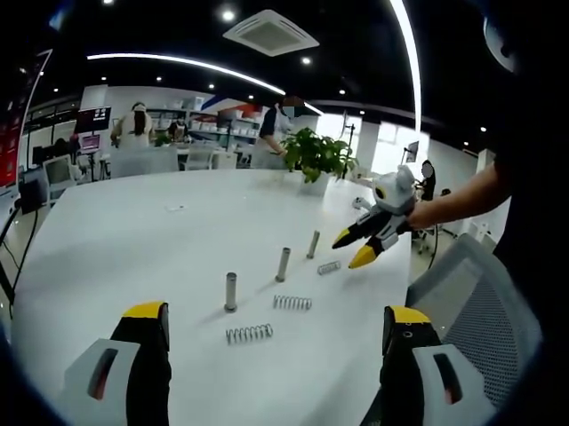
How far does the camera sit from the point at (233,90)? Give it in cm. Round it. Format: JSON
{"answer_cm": 444}

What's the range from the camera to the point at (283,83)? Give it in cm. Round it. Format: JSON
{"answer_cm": 408}

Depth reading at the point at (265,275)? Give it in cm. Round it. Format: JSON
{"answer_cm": 30}

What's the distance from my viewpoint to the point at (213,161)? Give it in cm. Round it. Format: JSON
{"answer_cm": 295}

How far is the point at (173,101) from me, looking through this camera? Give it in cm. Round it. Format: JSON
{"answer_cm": 373}

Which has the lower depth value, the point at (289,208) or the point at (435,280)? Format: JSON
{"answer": "point at (435,280)"}

